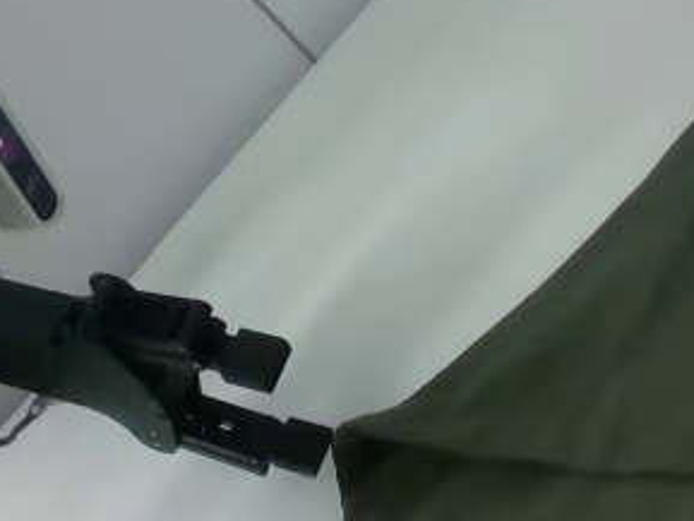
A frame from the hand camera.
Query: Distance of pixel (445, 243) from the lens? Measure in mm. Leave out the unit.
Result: 642
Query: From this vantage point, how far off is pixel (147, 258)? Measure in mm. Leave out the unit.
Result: 925
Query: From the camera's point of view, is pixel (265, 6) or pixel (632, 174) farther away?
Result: pixel (265, 6)
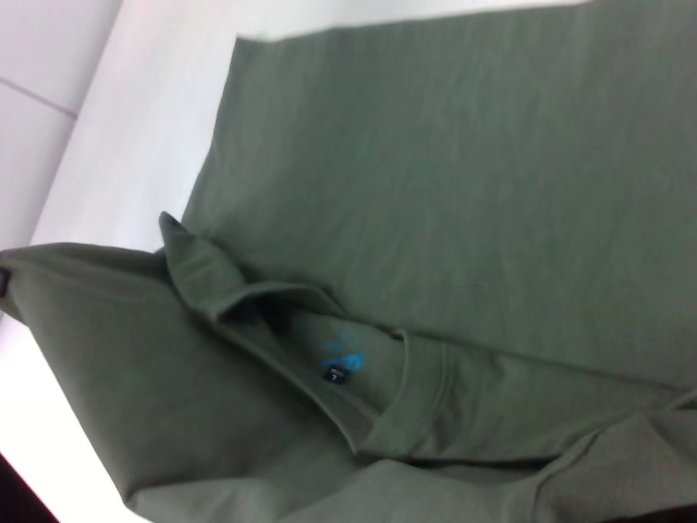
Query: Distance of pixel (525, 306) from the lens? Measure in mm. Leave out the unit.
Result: 368
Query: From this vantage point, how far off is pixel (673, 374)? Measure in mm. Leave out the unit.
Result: 308
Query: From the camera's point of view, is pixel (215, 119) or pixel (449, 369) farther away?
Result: pixel (215, 119)
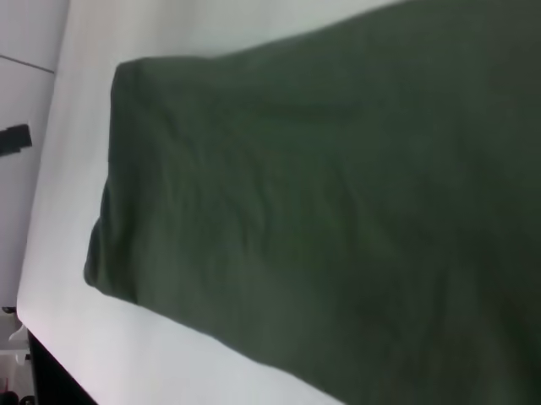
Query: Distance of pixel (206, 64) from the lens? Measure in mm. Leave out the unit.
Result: 447
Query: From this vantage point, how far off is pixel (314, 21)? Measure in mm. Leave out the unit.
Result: 383
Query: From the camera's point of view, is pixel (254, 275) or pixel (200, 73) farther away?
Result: pixel (200, 73)
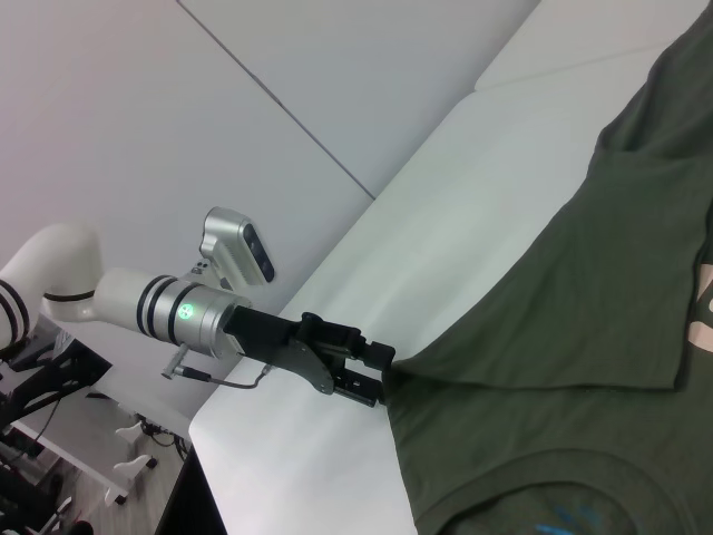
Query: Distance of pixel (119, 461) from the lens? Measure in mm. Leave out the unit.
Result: 3468
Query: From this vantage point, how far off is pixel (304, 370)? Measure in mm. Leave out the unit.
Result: 543
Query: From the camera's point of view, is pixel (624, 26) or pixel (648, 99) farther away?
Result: pixel (624, 26)
